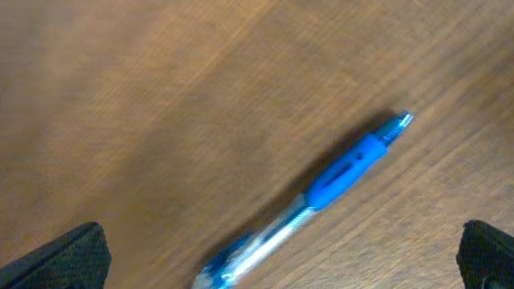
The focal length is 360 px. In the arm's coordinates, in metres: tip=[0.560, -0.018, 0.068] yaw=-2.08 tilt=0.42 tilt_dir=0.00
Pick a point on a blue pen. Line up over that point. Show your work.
Blue pen: at (240, 256)
Going straight down, the gripper lands at: (316, 177)
Gap right in the picture ≈ -0.035 m
Gap up in the picture ≈ -0.040 m
Picture right, in the arm's axes = (cos(yaw), sin(yaw)) = (cos(-2.08), sin(-2.08)) = (-0.487, -0.873)
Picture up, in the arm's axes = (-sin(yaw), cos(yaw)) = (0.873, -0.487)
Move = gap right * picture right + gap up * picture up = -0.035 * (-0.487, -0.873) + (-0.040) * (0.873, -0.487) = (-0.018, 0.050) m
New position = tip + move = (0.560, -0.018) + (-0.018, 0.050) = (0.542, 0.032) m
Distance to move = sqrt((-0.018)^2 + 0.050^2) = 0.053 m
Lined up before the move (within 0.02 m)? 0.053 >= 0.02, so no
